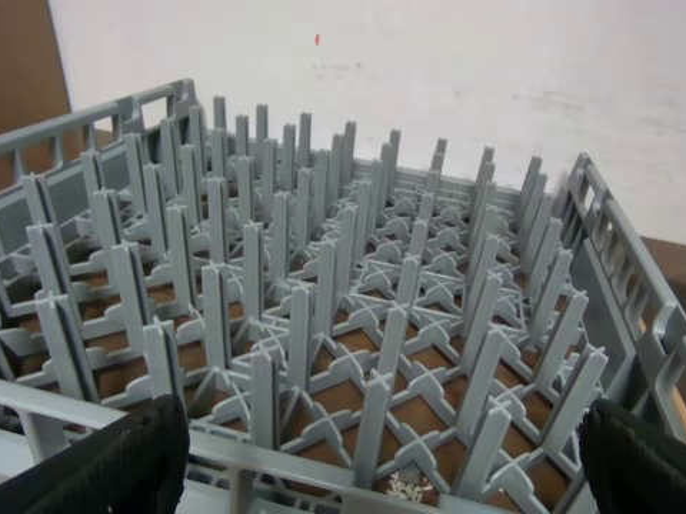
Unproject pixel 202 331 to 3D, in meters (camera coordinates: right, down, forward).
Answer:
(-0.098, 0.053, 0.337)

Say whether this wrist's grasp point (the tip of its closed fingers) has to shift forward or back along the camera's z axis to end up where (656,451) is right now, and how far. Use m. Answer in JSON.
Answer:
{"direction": "back", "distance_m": 0.028}

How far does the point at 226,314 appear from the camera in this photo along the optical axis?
0.292 m

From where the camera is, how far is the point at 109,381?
0.308 m

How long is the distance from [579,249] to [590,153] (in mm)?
178

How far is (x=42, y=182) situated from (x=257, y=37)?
32.1cm

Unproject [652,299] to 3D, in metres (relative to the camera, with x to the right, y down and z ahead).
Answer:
(0.192, 0.026, 0.270)

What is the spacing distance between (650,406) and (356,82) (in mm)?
462

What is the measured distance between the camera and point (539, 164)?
0.516m

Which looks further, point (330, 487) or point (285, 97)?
point (285, 97)

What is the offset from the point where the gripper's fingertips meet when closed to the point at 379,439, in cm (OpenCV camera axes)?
(0.9, 5.1, 12.0)

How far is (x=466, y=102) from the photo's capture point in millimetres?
542

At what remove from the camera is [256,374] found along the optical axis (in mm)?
221

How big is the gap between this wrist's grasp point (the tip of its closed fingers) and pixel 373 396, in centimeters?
11.2

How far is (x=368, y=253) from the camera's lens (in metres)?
0.461

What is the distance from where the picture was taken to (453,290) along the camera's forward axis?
0.398m

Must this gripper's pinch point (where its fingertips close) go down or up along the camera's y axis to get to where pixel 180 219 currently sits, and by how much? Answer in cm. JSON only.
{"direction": "up", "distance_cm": 6.1}

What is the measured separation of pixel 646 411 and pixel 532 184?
322 mm

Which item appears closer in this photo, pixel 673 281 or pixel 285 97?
pixel 673 281

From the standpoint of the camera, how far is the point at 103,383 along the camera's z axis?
0.307 meters

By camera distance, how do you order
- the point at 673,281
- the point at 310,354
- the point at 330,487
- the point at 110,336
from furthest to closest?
the point at 673,281 > the point at 110,336 > the point at 310,354 > the point at 330,487

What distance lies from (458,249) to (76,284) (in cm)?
32.9

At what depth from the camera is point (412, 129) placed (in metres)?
0.574

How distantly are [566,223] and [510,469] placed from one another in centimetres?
30.9

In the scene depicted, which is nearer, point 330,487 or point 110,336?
point 330,487

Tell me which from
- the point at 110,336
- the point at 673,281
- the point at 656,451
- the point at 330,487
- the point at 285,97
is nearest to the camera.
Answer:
the point at 656,451

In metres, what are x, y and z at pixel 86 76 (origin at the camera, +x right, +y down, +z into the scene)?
(-0.342, -0.243, 0.653)
